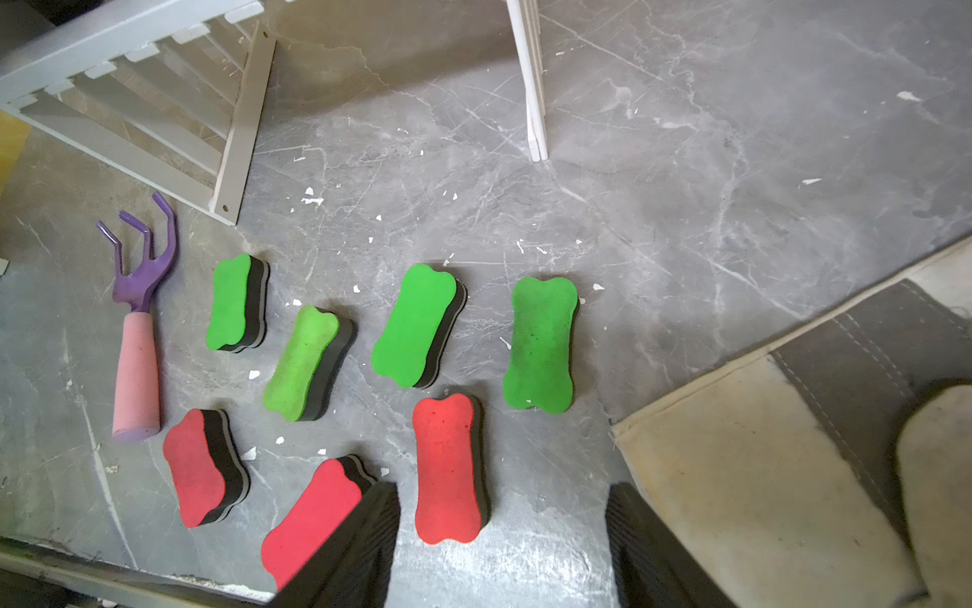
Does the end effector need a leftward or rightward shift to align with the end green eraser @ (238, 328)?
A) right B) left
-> B
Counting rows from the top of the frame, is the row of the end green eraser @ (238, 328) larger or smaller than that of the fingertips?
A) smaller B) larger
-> A
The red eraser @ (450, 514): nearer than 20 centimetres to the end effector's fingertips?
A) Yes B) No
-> A
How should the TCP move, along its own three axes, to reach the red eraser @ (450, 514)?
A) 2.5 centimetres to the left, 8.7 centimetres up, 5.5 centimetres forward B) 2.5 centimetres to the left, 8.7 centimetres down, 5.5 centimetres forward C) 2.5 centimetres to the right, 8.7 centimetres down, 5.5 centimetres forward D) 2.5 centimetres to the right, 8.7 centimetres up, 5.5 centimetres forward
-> B
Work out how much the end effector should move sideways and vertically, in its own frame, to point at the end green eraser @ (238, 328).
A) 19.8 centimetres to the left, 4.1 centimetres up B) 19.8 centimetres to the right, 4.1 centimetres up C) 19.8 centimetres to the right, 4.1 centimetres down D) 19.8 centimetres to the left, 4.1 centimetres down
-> D
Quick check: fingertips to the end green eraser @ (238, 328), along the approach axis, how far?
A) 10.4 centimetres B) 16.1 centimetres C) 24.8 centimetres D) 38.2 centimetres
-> B
